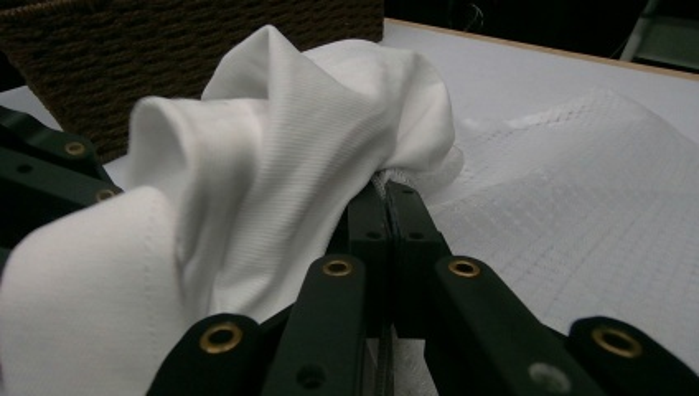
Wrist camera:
**Does the point at x=487, y=238 lie beyond 100 mm of the camera? True or false?**
true

**Is the point at x=604, y=65 at a shallower depth than the point at x=576, y=150? True or false?**
false

**Which is nearest the camera out of the point at x=88, y=132 and the point at x=411, y=200? Answer in a sentence.**
It looks like the point at x=411, y=200 is nearer.

**Depth check: is the point at x=335, y=101 in front of the point at x=650, y=116 from the camera's point of view? True or false?**
true

